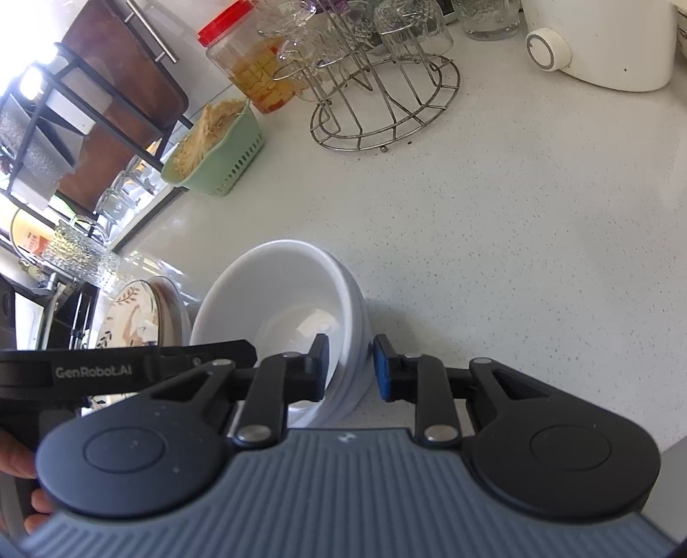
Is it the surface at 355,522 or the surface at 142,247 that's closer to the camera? surface at 355,522
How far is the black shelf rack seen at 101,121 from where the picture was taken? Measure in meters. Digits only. 0.305
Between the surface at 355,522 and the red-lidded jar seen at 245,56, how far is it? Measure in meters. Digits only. 0.470
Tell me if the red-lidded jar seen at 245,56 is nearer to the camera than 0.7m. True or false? True
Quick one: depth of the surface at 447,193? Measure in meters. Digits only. 0.215
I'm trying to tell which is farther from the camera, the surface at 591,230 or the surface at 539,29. surface at 539,29
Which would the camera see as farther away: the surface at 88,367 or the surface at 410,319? surface at 410,319
